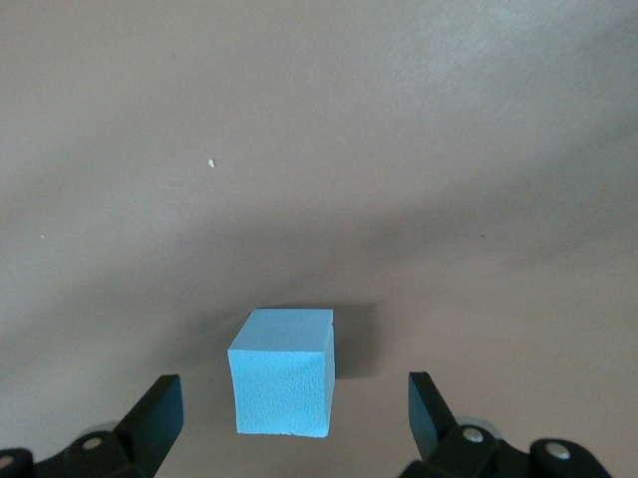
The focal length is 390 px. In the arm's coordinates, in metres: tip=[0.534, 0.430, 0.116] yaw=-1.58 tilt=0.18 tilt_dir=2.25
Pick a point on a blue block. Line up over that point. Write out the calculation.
Blue block: at (282, 351)
Spot straight below the gripper: (327, 287)
Error right in the image: about -0.018 m
Error up in the image: about -0.016 m
Image right, in the arm's axes = (cos(yaw), sin(yaw)) = (cos(-1.58), sin(-1.58)) = (-0.009, -1.000)
Image up, in the arm's axes = (-sin(yaw), cos(yaw)) = (1.000, -0.009)
Move = error right * image right + error up * image up = -0.018 * (-0.009, -1.000) + (-0.016) * (1.000, -0.009) = (-0.016, 0.018) m
Goal = tip + move = (0.534, 0.430) + (-0.016, 0.018) = (0.518, 0.448) m
Distance to move = sqrt((-0.016)^2 + 0.018^2) = 0.024 m
Lined up to begin with (within 0.02 m)? 0.024 >= 0.02, so no
